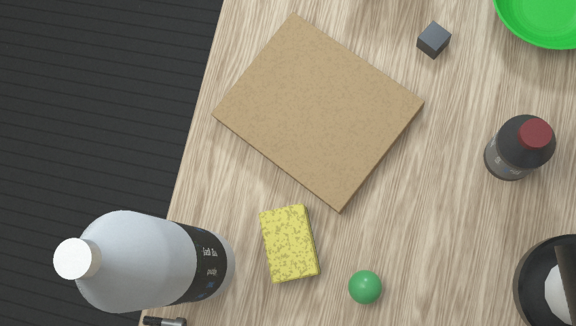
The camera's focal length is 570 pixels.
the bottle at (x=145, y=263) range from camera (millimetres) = 463
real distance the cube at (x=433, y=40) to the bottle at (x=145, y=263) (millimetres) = 441
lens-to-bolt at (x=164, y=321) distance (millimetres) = 694
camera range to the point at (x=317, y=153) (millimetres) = 689
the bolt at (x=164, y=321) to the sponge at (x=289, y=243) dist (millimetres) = 186
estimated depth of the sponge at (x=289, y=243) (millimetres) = 664
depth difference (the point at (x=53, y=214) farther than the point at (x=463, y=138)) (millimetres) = 760
